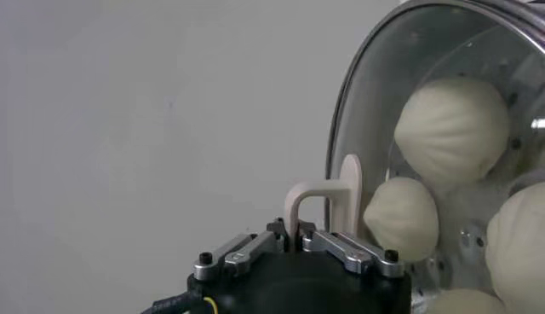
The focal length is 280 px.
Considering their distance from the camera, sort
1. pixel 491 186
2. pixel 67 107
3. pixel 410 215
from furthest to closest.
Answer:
1. pixel 67 107
2. pixel 410 215
3. pixel 491 186

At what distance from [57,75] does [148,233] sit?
1.043 ft

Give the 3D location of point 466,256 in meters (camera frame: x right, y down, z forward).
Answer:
(0.149, 0.075, 0.215)

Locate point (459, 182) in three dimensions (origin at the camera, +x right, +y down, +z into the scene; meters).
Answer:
(0.128, 0.016, 0.192)

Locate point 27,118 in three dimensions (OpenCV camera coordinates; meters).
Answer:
(-0.433, -0.072, 0.485)

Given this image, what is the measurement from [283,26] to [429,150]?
1.254ft

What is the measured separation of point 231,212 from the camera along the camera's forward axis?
20.23 inches

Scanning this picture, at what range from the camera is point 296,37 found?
1.611 feet

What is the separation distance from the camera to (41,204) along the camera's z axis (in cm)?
49.6

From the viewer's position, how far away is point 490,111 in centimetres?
17.6

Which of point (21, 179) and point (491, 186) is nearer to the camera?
point (491, 186)

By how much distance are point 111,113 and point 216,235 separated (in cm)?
28.6

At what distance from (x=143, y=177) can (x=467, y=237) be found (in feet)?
1.586

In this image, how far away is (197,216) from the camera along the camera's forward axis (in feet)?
1.676

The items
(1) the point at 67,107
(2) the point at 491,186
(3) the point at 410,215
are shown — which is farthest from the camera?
(1) the point at 67,107

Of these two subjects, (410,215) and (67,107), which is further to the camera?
(67,107)

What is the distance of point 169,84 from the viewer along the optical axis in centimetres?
49.3

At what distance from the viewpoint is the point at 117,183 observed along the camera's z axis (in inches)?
19.75

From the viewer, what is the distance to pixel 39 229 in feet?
1.636

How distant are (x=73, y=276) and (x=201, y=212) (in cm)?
26.3

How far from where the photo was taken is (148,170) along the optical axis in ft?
1.648

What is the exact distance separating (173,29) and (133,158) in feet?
0.777
